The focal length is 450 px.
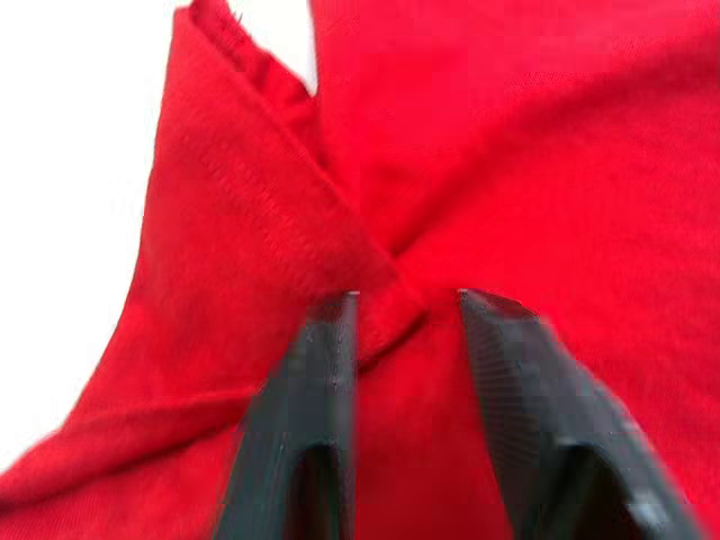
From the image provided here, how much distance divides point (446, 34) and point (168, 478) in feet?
0.39

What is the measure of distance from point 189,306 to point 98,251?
3.7 centimetres

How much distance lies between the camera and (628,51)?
0.313 feet

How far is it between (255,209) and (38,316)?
70 mm

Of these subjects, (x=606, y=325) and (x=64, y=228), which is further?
(x=64, y=228)

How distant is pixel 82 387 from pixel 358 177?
80mm

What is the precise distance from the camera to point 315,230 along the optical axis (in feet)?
0.32

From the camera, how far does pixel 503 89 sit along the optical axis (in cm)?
10.0

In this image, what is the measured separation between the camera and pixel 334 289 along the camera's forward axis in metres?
0.10

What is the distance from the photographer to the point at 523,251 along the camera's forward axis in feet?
0.32

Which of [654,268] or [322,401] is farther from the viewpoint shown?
[654,268]

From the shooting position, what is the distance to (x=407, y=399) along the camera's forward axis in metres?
0.09

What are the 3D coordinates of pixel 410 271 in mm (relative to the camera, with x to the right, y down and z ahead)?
(11, 1, 101)

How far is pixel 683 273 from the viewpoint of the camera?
9.1cm

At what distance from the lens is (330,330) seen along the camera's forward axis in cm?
7.5

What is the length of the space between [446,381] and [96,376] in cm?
8.0

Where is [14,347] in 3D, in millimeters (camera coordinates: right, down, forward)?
(-91, 21, 115)

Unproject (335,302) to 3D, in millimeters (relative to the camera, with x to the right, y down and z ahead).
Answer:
(-5, 7, 88)

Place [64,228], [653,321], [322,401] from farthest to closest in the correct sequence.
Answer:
[64,228]
[653,321]
[322,401]

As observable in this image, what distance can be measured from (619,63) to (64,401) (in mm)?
145

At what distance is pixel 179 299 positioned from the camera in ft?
0.33

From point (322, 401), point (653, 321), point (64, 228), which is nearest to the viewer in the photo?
point (322, 401)
